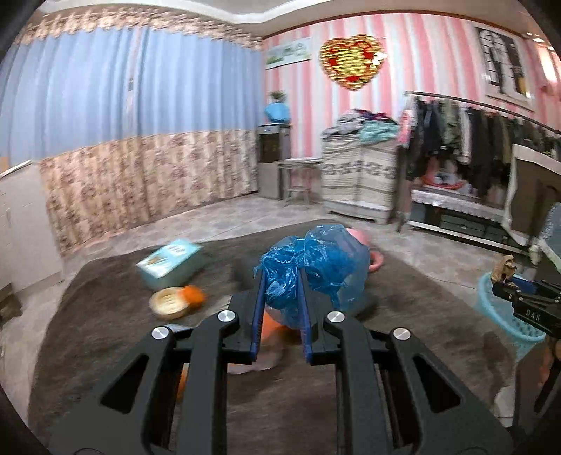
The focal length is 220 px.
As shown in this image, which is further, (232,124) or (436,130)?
(232,124)

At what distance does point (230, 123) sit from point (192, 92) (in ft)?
2.200

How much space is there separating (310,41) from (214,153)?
2.059m

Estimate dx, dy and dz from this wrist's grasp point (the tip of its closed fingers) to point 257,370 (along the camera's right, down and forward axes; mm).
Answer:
(-26, 136, 78)

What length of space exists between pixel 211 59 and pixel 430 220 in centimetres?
310.3

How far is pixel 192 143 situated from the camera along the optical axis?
7.478 ft

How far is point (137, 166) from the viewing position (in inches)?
71.58

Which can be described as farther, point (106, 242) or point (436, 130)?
point (106, 242)

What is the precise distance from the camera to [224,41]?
2.072 metres

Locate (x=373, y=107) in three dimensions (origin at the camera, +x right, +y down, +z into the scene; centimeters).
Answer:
(106.7, -131.7, 205.2)

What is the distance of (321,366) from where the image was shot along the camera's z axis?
21.2 cm

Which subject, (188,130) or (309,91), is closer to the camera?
(188,130)

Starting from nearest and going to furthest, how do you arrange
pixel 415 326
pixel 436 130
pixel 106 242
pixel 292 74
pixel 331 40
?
pixel 415 326
pixel 436 130
pixel 106 242
pixel 331 40
pixel 292 74

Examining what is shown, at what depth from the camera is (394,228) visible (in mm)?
1892

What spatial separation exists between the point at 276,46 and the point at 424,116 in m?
2.399

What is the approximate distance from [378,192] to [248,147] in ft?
6.071

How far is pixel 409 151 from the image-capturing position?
1.565 m

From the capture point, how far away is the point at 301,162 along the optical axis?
96.08 inches

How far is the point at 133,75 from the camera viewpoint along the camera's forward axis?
1439mm

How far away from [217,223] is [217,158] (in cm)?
98.0

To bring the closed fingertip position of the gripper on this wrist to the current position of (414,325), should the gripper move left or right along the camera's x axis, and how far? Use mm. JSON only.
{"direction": "right", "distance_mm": 199}

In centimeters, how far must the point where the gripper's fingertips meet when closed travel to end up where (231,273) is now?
28.4

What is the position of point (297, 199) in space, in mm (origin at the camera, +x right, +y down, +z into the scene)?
(233, -316, 2864)

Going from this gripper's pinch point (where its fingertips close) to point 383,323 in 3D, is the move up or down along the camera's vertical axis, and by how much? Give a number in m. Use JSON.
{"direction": "down", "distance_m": 0.112}

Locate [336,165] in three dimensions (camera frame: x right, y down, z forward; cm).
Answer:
(56.9, -58.6, 209.8)

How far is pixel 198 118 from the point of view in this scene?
2.231 metres

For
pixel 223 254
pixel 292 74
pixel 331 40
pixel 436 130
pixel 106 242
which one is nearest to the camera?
pixel 223 254
